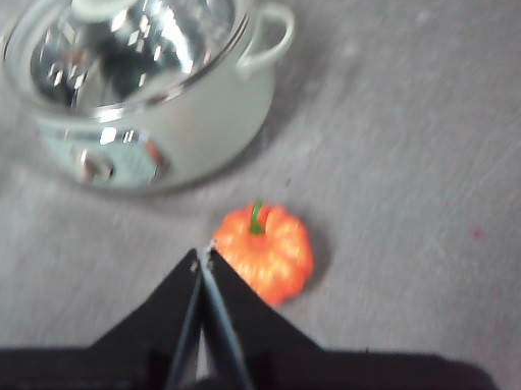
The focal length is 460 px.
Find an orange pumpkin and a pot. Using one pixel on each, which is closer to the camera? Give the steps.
Orange pumpkin: at (261, 239), depth ≈ 36.5 cm
Pot: at (139, 63), depth ≈ 54.2 cm
Depths: 36.5 < 54.2
Answer: orange pumpkin
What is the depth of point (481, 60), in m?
0.461
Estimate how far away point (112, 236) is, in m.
0.458
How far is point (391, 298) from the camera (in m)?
0.361
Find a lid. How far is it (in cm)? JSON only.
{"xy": [107, 48], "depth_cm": 52.2}
